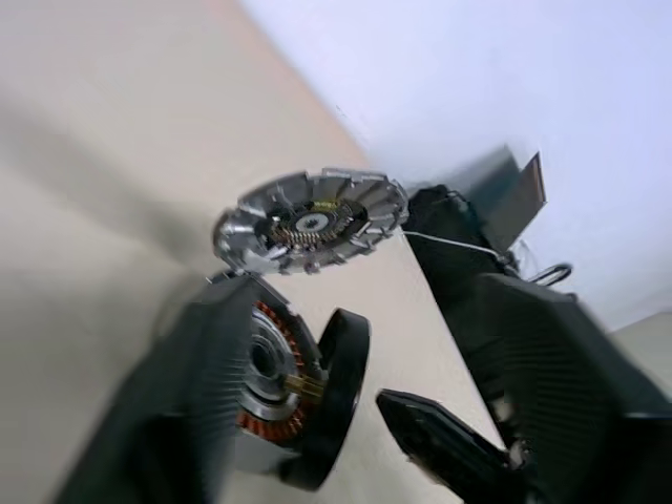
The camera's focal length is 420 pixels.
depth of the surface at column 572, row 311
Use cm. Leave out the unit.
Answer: 7.6
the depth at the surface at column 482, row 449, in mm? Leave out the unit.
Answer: 213
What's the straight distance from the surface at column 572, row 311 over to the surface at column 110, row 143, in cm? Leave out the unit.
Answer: 22.7
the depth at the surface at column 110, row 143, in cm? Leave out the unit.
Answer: 21.7
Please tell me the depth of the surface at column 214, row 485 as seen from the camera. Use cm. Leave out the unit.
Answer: 7.1
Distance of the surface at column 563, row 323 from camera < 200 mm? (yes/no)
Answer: Yes.
